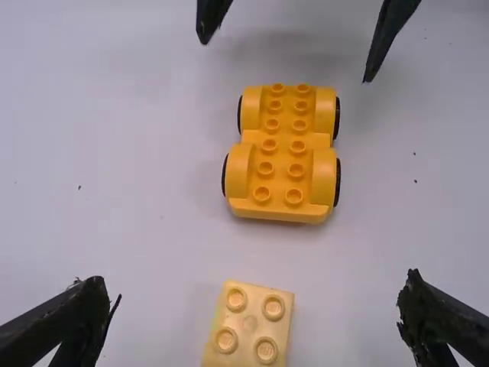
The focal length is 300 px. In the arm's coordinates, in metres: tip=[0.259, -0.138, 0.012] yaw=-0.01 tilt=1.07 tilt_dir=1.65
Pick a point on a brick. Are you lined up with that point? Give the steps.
Brick: pixel (250, 326)
Going straight down, the gripper lands at: (265, 317)
Gap right in the picture ≈ -0.006 m
Gap up in the picture ≈ -0.003 m
Picture right, in the arm's axes = (cos(yaw), sin(yaw)) = (cos(-0.01), sin(-0.01)) = (1.000, -0.010)
Picture up, in the arm's axes = (-sin(yaw), cos(yaw)) = (0.010, 1.000)
Move = gap right × picture right + gap up × picture up = -0.006 × (1.000, -0.010) + (-0.003) × (0.010, 1.000) = (-0.006, -0.003) m
New position = tip + move = (0.259, -0.138) + (-0.006, -0.003) = (0.253, -0.141) m
Length of the move = √((-0.006)² + (-0.003)²) = 0.007 m
Lined up (within 0.02 m)? 0.007 < 0.02, so yes
